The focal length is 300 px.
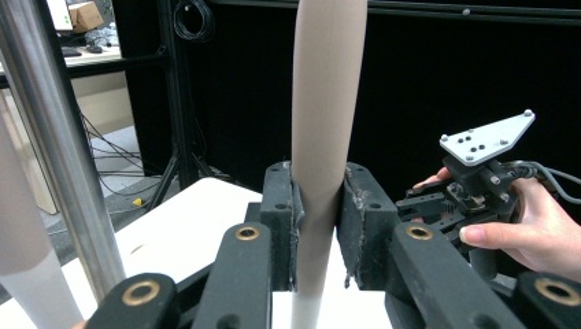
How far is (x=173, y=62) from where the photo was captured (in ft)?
4.348

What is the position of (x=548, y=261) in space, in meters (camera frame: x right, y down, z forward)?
(0.212, 0.079, 0.242)

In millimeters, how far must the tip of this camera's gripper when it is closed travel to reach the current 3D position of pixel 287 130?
1108

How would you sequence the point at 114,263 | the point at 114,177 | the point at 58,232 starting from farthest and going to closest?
1. the point at 114,177
2. the point at 58,232
3. the point at 114,263

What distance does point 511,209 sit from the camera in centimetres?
25.5

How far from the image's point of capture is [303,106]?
82 mm

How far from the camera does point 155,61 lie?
1.283 metres

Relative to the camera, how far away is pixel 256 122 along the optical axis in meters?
1.283

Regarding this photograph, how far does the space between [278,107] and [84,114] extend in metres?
1.092

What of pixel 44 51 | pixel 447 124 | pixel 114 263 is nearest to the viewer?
pixel 44 51

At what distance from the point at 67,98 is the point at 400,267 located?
0.445 ft

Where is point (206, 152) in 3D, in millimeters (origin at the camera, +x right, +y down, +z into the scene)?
(-447, -65, 1581)

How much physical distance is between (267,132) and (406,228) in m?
1.213

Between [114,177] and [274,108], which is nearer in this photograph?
[274,108]

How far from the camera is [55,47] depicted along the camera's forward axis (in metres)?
0.110

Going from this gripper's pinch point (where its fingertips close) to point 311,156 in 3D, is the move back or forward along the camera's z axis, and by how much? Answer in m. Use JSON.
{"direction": "back", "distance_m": 0.026}

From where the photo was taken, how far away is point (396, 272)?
7.0cm

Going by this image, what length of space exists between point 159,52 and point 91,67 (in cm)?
31.4

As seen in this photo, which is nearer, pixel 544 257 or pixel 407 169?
pixel 544 257

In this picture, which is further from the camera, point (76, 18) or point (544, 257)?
point (76, 18)

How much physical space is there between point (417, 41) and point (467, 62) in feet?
0.435

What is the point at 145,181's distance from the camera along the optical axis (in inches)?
74.76

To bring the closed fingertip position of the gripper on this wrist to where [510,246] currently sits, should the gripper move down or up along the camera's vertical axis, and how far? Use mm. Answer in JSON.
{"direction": "down", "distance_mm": 60}

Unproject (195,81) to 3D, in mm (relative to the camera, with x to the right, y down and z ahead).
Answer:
(-453, -397, 1414)

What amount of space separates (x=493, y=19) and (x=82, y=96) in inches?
68.39

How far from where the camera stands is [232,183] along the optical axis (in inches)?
58.73

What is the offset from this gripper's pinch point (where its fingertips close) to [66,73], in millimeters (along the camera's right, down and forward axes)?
(-98, -44, 4)
